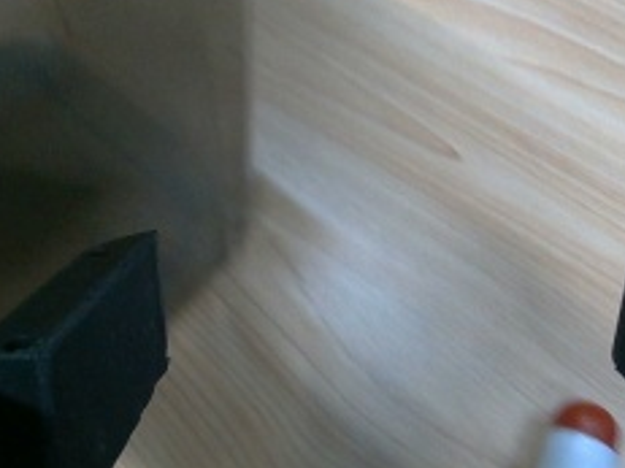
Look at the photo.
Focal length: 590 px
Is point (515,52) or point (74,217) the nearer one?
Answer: Point (74,217).
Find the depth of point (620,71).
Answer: 7.8 inches.
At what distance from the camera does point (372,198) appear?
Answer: 6.8 inches.
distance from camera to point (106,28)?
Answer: 8.3 inches.
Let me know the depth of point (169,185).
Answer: 7.0 inches.
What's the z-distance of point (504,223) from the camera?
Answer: 6.6 inches.
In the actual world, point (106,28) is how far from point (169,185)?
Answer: 2.9 inches.
